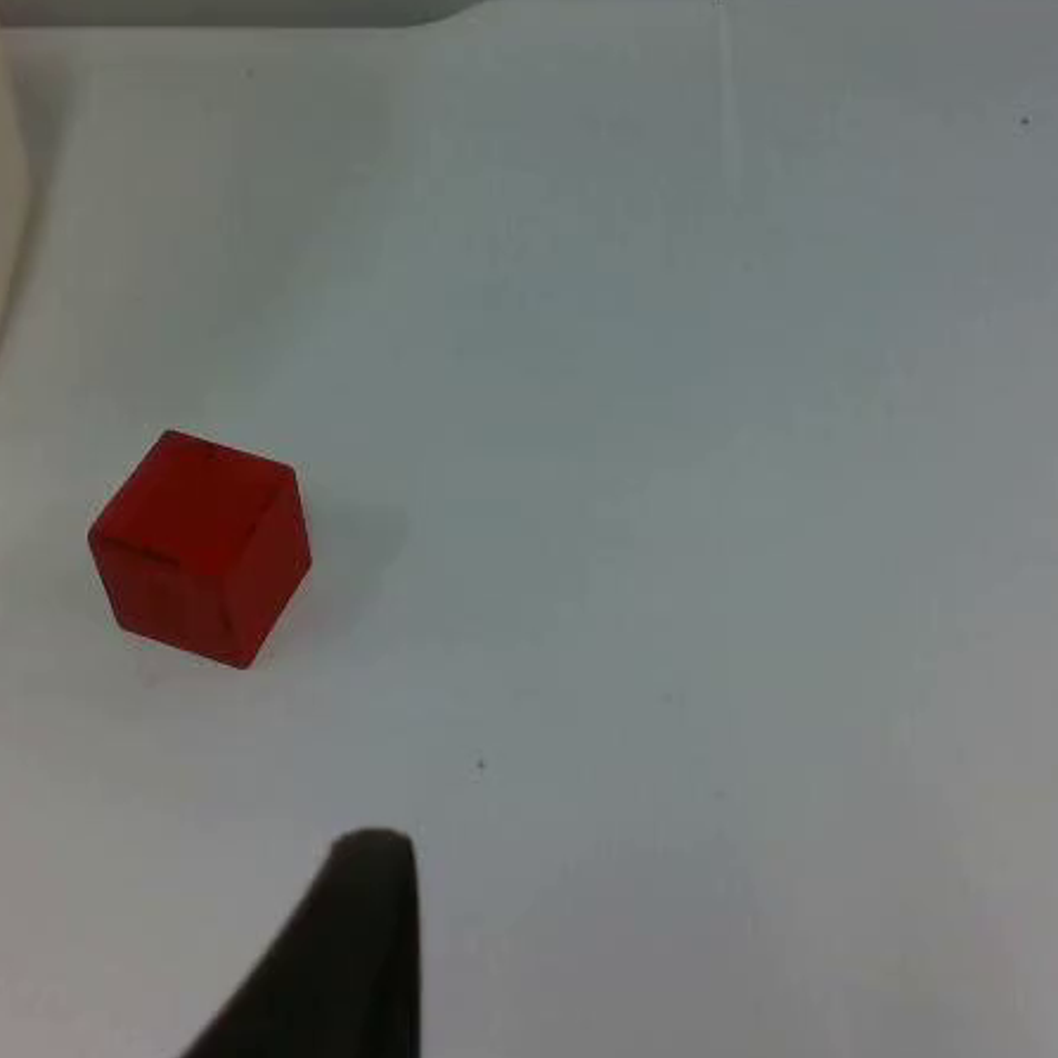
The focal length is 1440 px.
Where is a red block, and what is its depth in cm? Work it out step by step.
Pixel: (202, 545)
Edges: (103, 513), (301, 579)
Apparent span = √((301 - 103)² + (579 - 513)²) = 209 px
Real span ≈ 6.5 cm
Distance from the camera = focal length × real span / apparent span = 1440 × 6.5 / 209 = 44.8 cm
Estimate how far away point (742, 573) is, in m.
0.47
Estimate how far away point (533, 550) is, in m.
0.48
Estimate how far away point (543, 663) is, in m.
0.45
